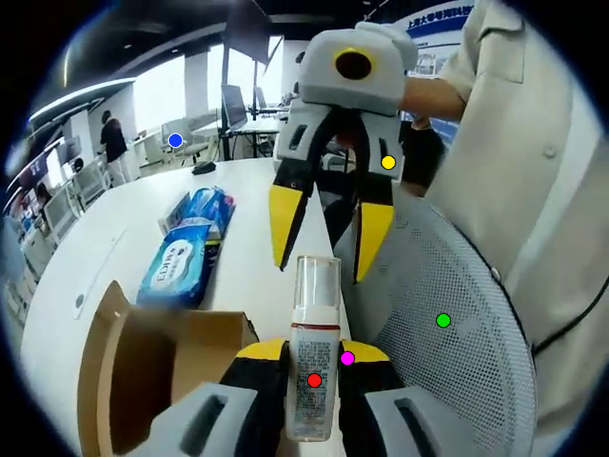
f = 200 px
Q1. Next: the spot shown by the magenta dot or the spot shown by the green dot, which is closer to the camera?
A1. The spot shown by the magenta dot.

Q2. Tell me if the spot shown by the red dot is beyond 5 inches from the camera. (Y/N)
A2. N.

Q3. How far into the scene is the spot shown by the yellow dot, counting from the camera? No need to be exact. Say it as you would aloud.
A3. Five inches.

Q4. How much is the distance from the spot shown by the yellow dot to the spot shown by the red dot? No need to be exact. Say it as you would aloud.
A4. Five inches.

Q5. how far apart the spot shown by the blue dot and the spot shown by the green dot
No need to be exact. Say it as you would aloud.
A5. One hundred sixty-five inches.

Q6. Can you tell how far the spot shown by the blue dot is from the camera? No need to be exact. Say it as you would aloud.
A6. One hundred three inches.

